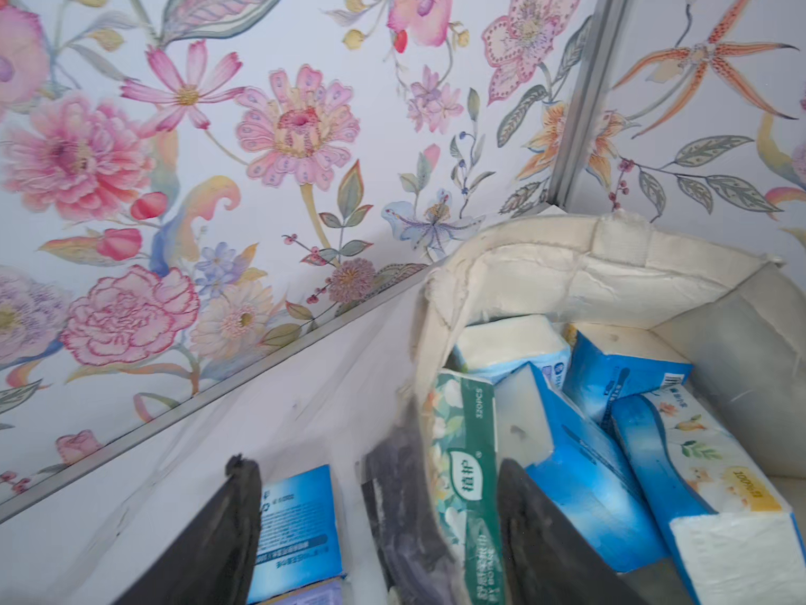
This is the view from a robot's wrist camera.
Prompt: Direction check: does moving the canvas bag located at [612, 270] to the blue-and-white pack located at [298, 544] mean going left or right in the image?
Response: Left.

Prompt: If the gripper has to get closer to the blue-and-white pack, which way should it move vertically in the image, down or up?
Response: Down.

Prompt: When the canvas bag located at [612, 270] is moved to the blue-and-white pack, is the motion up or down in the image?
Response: Down.

